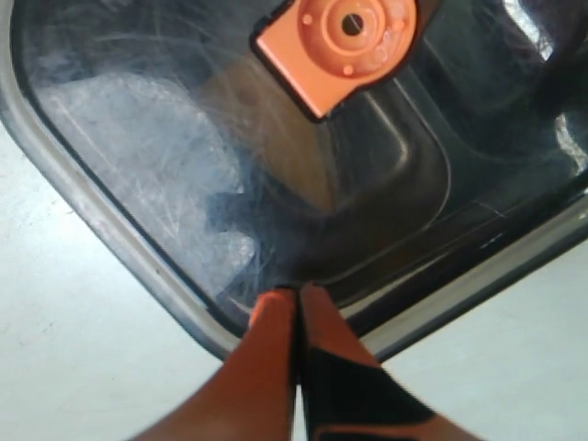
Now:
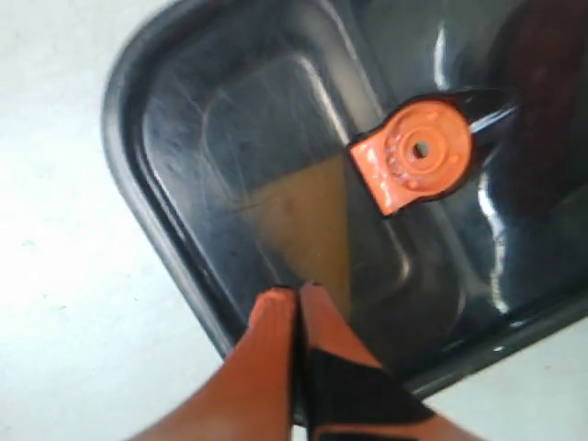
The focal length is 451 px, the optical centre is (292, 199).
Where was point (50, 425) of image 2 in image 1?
[84, 320]
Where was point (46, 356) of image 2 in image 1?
[64, 257]
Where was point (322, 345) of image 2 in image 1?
on the gripper
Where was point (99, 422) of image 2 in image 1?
[126, 314]
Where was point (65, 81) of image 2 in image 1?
out of view
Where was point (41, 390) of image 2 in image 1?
[68, 289]
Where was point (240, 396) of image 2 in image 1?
on the gripper
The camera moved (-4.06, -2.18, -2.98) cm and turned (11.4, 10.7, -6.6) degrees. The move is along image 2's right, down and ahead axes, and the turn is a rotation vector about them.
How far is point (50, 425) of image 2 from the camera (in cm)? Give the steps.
Same point in image 1: (84, 320)
Lens distortion: small
Without the rotation = (84, 320) rotated by (-11.4, -10.7, 6.6) degrees = (-74, 409)
Parallax in x = -74 − 50 = -124 px
Pixels from centre = -74 − 292 = -366 px
Depth = (focal length × move right − pixels from centre × move ahead) / parallax = (451 × (-4.06) − (-366) × (-2.98)) / (-124) = (-1831.06 − 1090.68) / (-124) = -2921.74 / (-124) = 23.6 cm
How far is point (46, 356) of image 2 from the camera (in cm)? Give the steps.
Same point in image 1: (64, 257)
Lens distortion: small
Without the rotation = (64, 257) rotated by (-11.4, -10.7, 6.6) degrees = (-80, 329)
Parallax in x = -80 − 46 = -126 px
Pixels from centre = -80 − 292 = -372 px
Depth = (focal length × move right − pixels from centre × move ahead) / parallax = (451 × (-4.06) − (-372) × (-2.98)) / (-126) = (-1831.06 − 1108.56) / (-126) = -2939.62 / (-126) = 23.3 cm
